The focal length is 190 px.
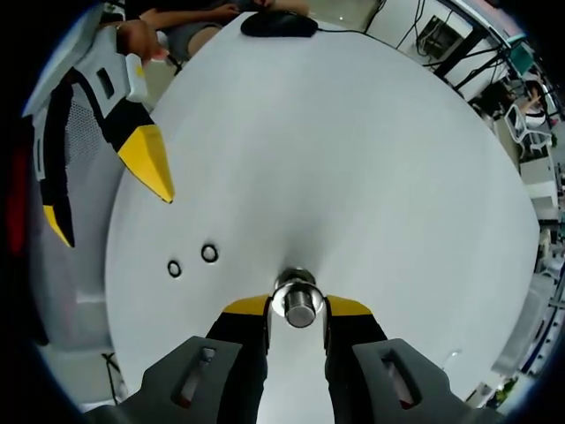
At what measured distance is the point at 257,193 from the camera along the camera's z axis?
0.535 ft

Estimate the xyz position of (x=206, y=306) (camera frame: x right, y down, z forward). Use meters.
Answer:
(-0.082, 0.091, 0.159)

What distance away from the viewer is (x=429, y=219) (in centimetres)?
16.4

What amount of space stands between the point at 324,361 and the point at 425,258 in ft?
0.523

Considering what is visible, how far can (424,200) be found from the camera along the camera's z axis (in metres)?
0.165

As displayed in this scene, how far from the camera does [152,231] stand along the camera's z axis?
0.528 ft

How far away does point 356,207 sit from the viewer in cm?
16.4

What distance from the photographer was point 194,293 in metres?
0.159

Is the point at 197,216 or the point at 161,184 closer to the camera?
the point at 161,184

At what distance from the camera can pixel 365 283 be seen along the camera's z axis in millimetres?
161

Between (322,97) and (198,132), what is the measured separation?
0.135 m

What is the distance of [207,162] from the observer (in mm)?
164

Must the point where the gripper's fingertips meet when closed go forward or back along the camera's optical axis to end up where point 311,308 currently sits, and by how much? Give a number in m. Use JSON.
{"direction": "back", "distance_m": 0.025}

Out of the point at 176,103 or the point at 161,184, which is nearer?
the point at 161,184

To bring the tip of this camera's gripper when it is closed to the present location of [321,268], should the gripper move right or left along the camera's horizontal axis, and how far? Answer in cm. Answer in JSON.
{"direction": "right", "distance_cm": 2.6}

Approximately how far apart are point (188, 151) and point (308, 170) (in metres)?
0.123

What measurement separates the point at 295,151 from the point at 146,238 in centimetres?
18.0

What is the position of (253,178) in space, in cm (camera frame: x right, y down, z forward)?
(-3.1, -3.3, 16.4)

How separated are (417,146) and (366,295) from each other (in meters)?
0.172

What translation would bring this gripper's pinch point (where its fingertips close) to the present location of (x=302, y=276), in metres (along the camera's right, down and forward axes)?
(0.007, -0.012, 0.024)

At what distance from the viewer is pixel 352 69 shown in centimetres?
16.9

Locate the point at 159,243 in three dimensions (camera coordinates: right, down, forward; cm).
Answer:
(-13.4, 2.9, 16.1)

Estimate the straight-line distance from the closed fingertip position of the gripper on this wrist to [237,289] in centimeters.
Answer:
6.2

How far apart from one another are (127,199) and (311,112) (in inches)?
9.06

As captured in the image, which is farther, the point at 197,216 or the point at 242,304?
the point at 197,216
